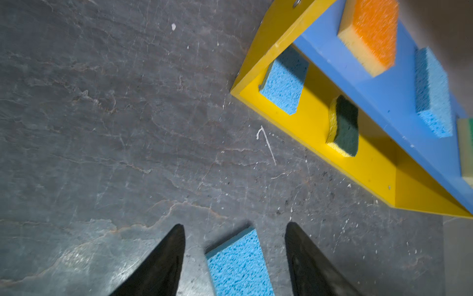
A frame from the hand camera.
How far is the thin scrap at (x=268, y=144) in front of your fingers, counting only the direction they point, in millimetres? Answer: 198 millimetres
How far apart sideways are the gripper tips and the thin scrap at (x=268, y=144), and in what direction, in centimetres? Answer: right 6.1 centimetres
